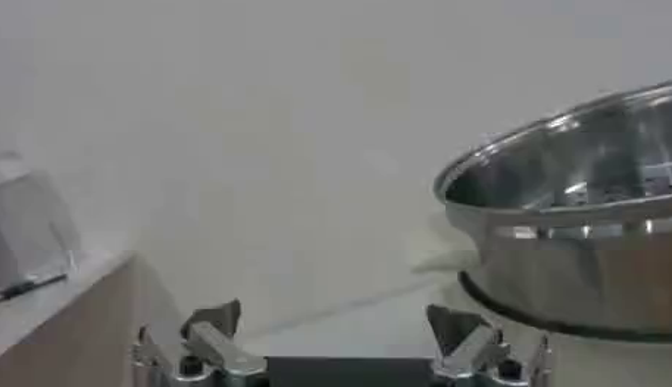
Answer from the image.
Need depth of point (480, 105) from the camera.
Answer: Roughly 26.5 in
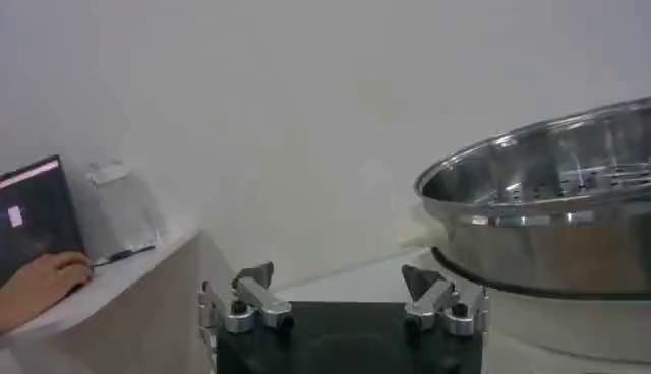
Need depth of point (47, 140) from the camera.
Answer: Roughly 30.1 in
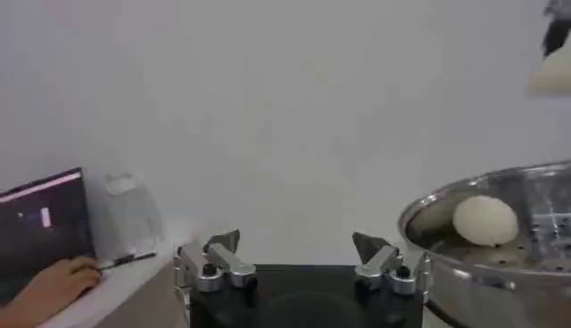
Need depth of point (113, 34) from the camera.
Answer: Roughly 28.3 in
